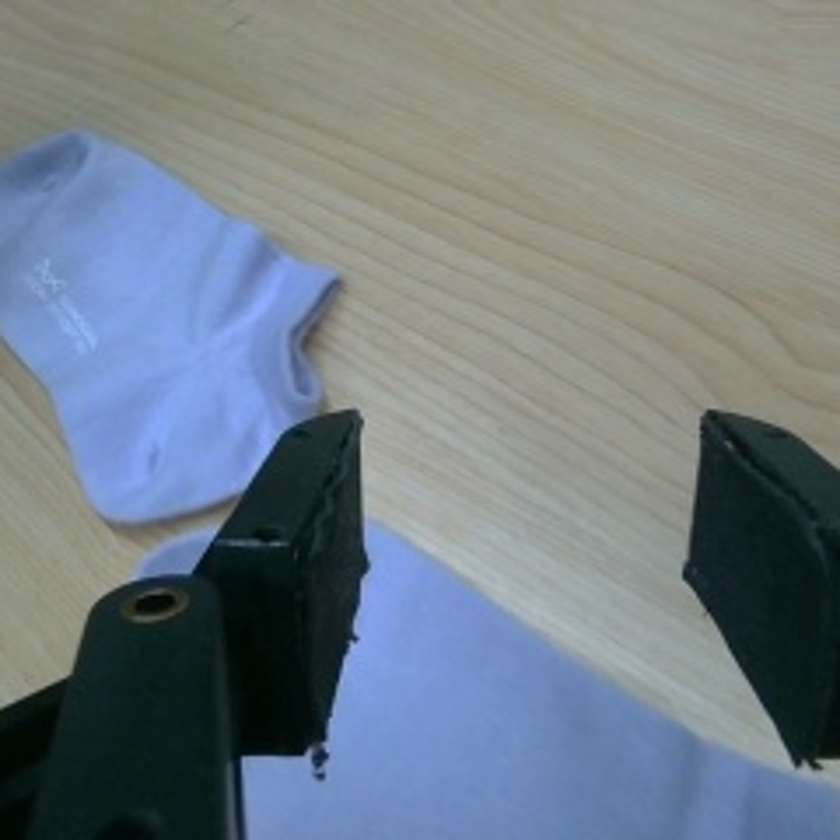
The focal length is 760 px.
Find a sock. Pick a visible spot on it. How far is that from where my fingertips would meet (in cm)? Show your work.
Where the fingertips would meet: at (524, 463), depth ≈ 11.2 cm
Sock: at (152, 309), depth ≈ 23.9 cm
Ahead = object depth - fingertip depth = 23.9 - 11.2 = 12.7 cm
Right of the fingertips ≈ -10.7 cm
Down from the fingertips ≈ -4.1 cm
Straight-line distance = sqrt(ahead^2 + right^2 + down^2) = sqrt(12.7^2 + (-10.7)^2 + (-4.1)^2) = 17.1 cm
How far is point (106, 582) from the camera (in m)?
0.20
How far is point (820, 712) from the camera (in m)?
0.07
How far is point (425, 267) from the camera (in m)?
0.24
